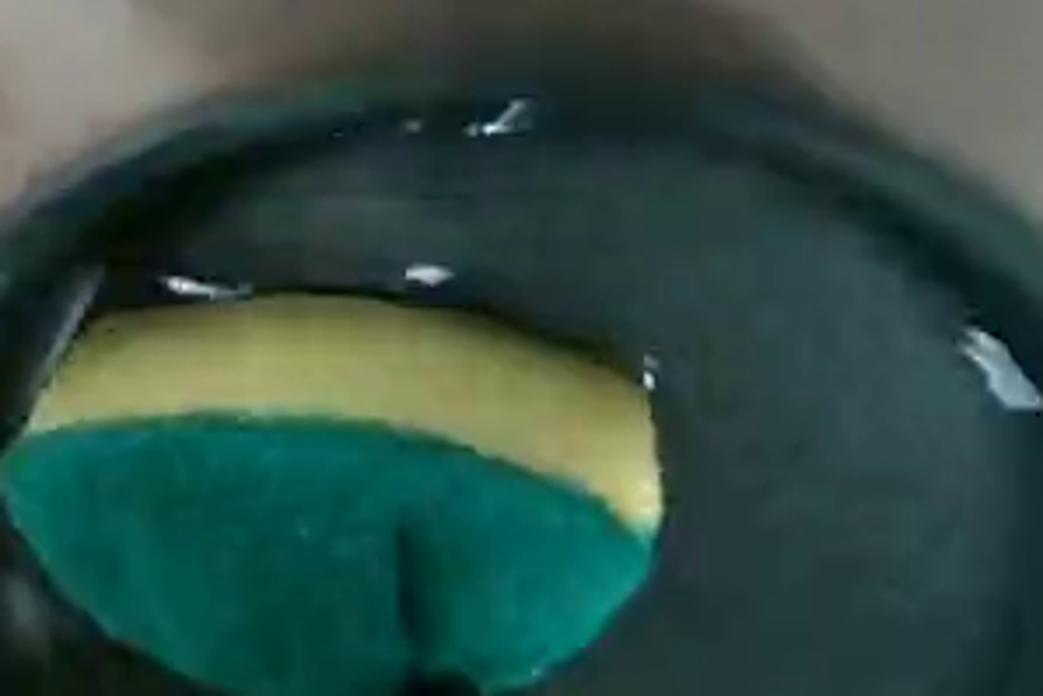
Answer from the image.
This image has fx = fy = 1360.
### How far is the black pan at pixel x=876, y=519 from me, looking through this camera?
approx. 6 inches

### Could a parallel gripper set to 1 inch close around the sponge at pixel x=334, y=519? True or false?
false

